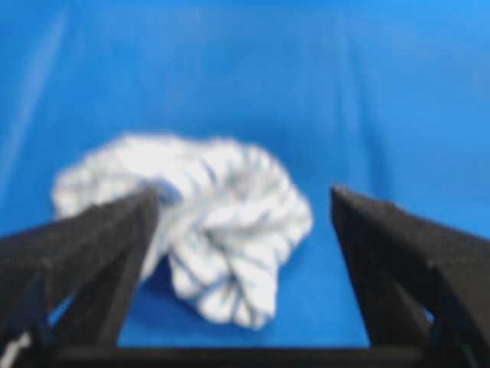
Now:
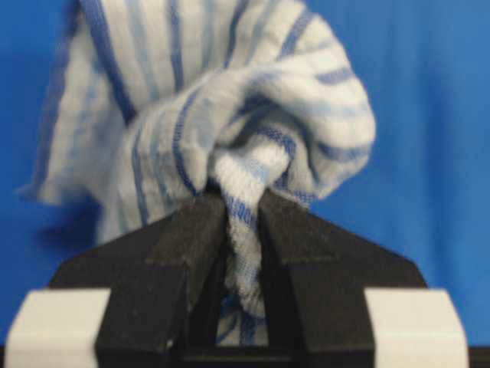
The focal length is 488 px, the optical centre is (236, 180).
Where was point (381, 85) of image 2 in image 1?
[332, 139]
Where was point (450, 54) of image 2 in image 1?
[381, 118]
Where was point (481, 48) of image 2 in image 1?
[403, 114]
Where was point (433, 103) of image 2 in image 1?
[370, 150]
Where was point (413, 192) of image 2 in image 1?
hidden
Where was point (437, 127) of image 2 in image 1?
[374, 166]
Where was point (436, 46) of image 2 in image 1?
[371, 113]
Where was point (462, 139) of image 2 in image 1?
[392, 174]
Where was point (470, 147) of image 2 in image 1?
[399, 179]
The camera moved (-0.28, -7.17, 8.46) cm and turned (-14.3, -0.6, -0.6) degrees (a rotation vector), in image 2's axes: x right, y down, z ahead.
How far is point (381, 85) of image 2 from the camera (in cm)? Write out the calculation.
Match in image 1: (332, 139)
Lens distortion: small
Corrected for the turn = (332, 139) rotated by (14.3, 0.6, 0.6) degrees = (344, 12)
Shift in y = 12 − 85 = -73 px
Pixels from centre = 12 − 180 = -168 px
Depth = (focal length × move down − pixels from centre × move ahead) / shift = (488 × (-7.17) − (-168) × 8.46) / (-73) = (-3498.96 − (-1421.28)) / (-73) = -2077.68 / (-73) = 28.5 cm
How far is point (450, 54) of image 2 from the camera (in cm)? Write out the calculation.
Match in image 1: (381, 118)
Lens distortion: small
Corrected for the turn = (381, 118) rotated by (14.3, 0.6, 0.6) degrees = (398, -11)
Shift in y = -11 − 54 = -65 px
Pixels from centre = -11 − 180 = -191 px
Depth = (focal length × move down − pixels from centre × move ahead) / shift = (488 × (-7.17) − (-191) × 8.46) / (-65) = (-3498.96 − (-1615.86)) / (-65) = -1883.1 / (-65) = 29.0 cm
